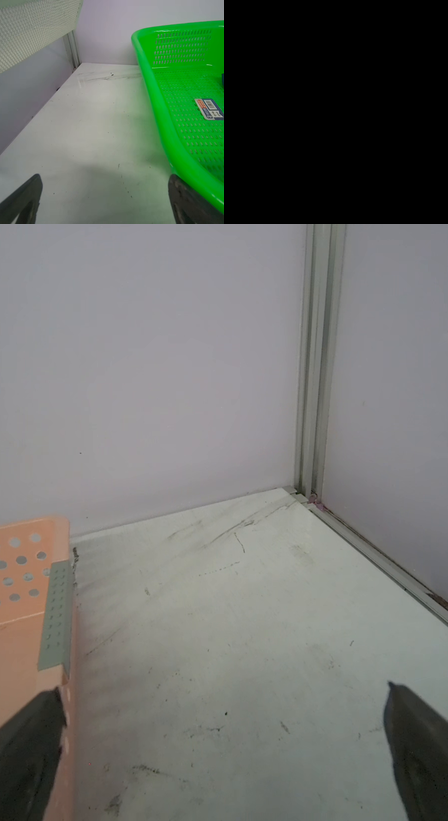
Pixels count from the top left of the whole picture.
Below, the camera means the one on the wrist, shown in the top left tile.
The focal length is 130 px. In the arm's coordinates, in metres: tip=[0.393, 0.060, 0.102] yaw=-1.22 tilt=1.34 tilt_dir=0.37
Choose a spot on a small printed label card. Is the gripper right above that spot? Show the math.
Small printed label card: at (210, 108)
Spot straight below the gripper: (111, 215)
Error right in the image ≈ 0.195 m
Error up in the image ≈ 0.142 m
Image right, in the arm's axes = (cos(yaw), sin(yaw)) = (cos(-1.22), sin(-1.22)) = (0.344, -0.939)
Image up, in the arm's axes = (-sin(yaw), cos(yaw)) = (0.939, 0.344)
Move = error right * image right + error up * image up = 0.195 * (0.344, -0.939) + 0.142 * (0.939, 0.344) = (0.200, -0.134) m
Goal = tip + move = (0.393, 0.060) + (0.200, -0.134) = (0.593, -0.074) m
Length of the move = sqrt(0.200^2 + (-0.134)^2) = 0.241 m
Lined up (within 0.02 m)? 0.241 >= 0.02, so no
